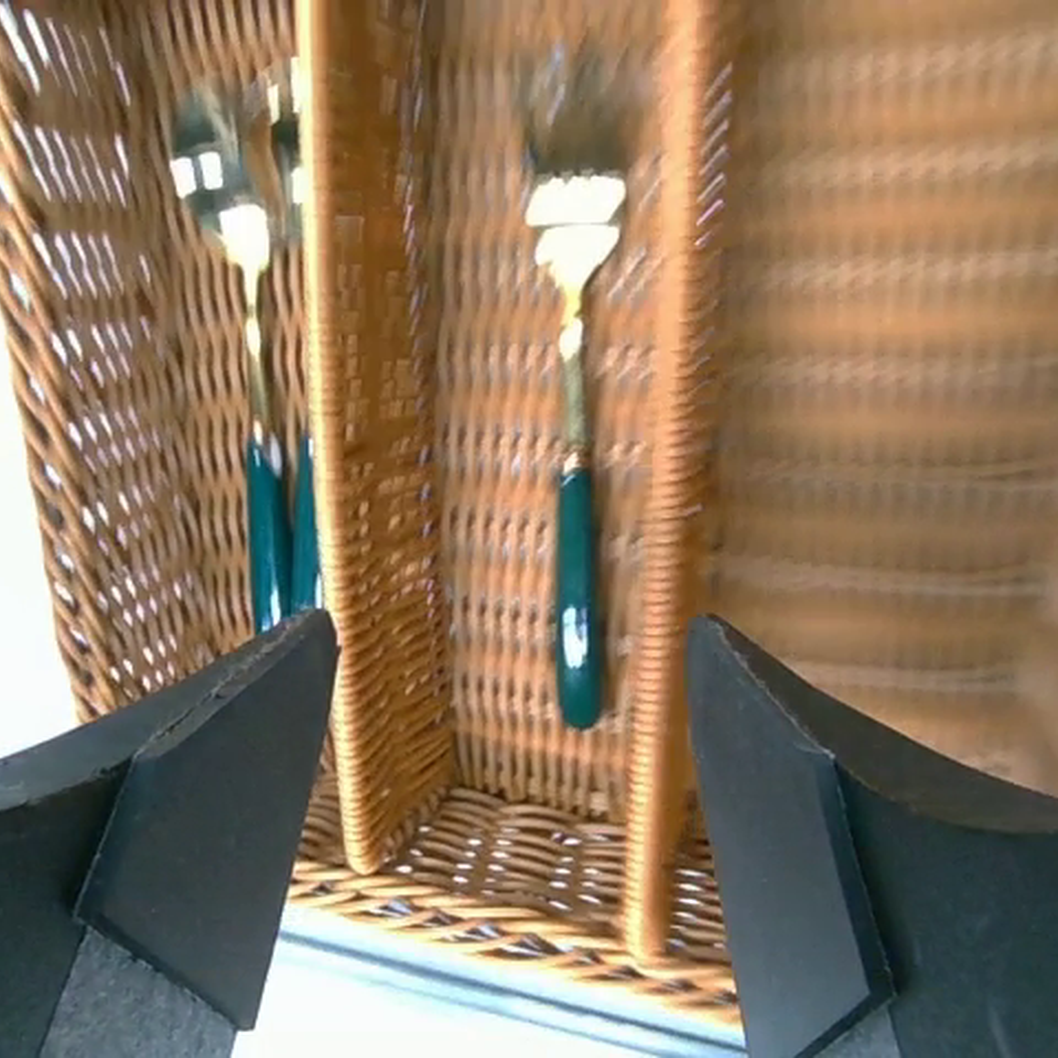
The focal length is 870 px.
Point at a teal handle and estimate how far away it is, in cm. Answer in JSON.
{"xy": [576, 556], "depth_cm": 25.5}
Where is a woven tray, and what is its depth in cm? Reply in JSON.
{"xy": [904, 375], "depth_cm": 21.7}
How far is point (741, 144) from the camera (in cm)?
21.4
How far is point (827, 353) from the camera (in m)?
0.222
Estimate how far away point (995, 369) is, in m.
0.209
